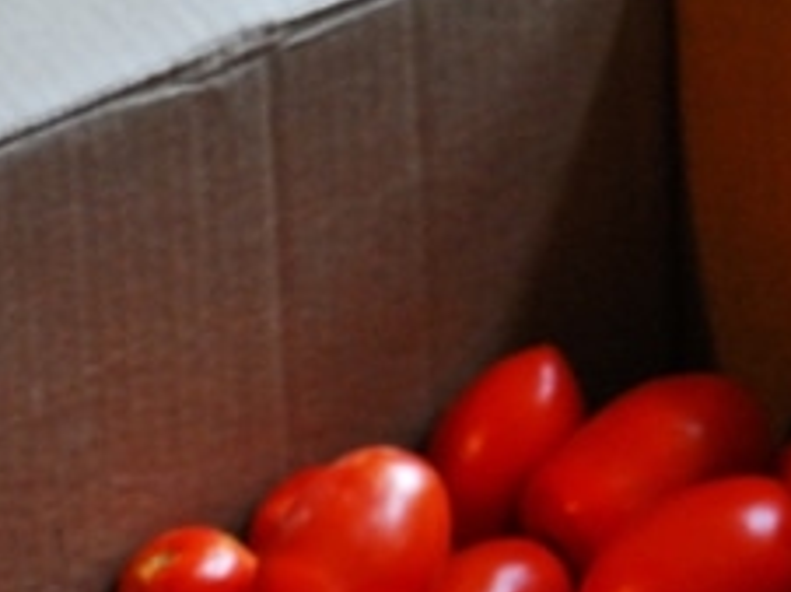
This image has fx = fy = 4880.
Along the viewing direction, how far away is the point at [540, 204]? Answer: 163 centimetres.
Depth estimate for the red tomato at pixel [642, 457], please. Answer: 160 centimetres.
depth from camera for the point at [257, 569] Answer: 155 centimetres.
Does the point at [568, 565] sit beyond the 70 centimetres mark from the camera? Answer: Yes.
